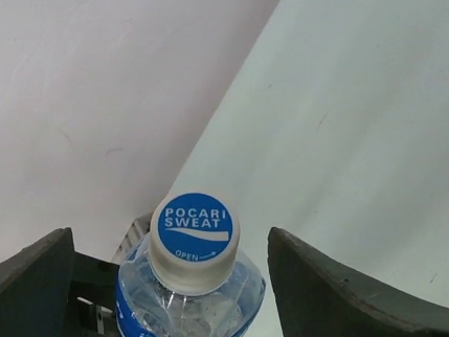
The gripper tips — how far from the blue label located at column 195, row 224?
Answer: 1.0 centimetres
